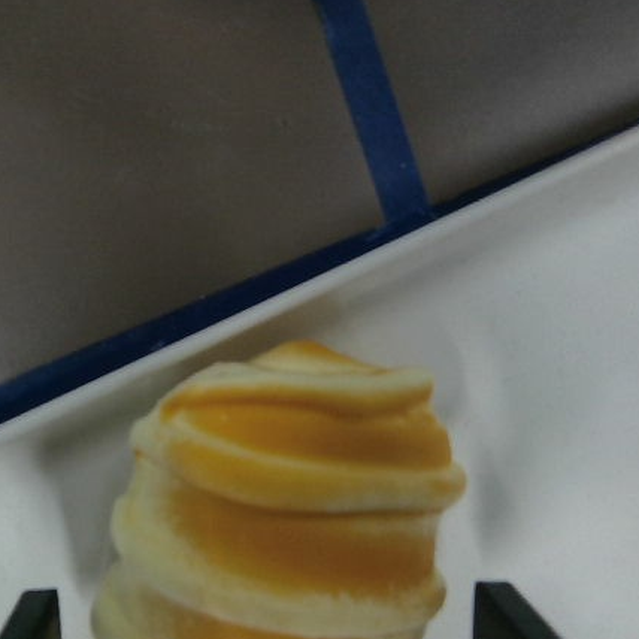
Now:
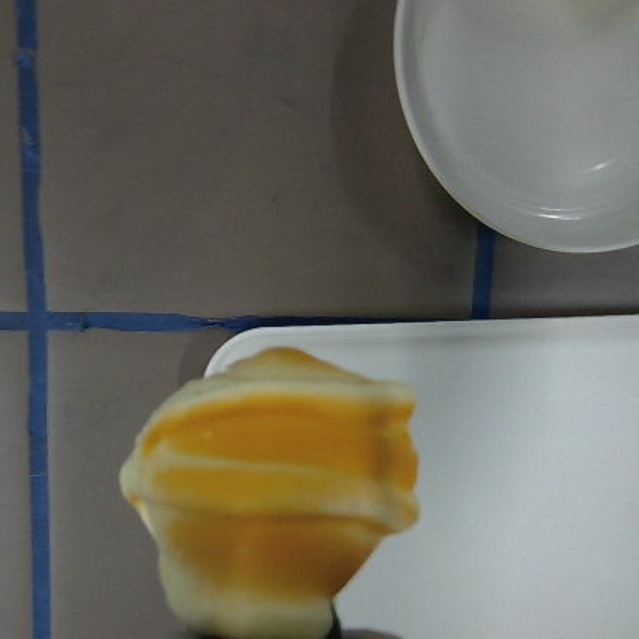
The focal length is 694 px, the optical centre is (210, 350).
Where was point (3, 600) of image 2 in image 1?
out of view
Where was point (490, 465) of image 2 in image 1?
[566, 515]
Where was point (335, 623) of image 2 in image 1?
on the gripper
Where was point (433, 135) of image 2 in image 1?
out of view
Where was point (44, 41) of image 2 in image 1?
out of view
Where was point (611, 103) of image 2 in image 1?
out of view
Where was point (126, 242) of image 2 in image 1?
out of view
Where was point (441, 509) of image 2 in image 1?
out of view
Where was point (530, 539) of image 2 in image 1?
out of view
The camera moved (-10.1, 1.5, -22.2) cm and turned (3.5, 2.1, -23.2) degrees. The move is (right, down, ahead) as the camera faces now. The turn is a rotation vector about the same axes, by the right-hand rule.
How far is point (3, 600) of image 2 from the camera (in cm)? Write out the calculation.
In image 1: out of view, so can't triangulate
Depth by eye ~ 38.8 cm
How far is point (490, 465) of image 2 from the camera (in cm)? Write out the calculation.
In image 1: (566, 515)
Lens distortion: small
With the camera's turn undone = (566, 515) rotated by (-3.5, -2.1, 23.2) degrees = (440, 680)
Disparity in y = 680 - 465 = 215 px
Pixels from centre = 680 - 350 = 330 px
Depth = (focal length * move down - pixels from centre * move ahead) / disparity = (694 * 1.5 - 330 * (-22.2)) / 215 = (1041 - (-7326)) / 215 = 8367 / 215 = 38.9 cm
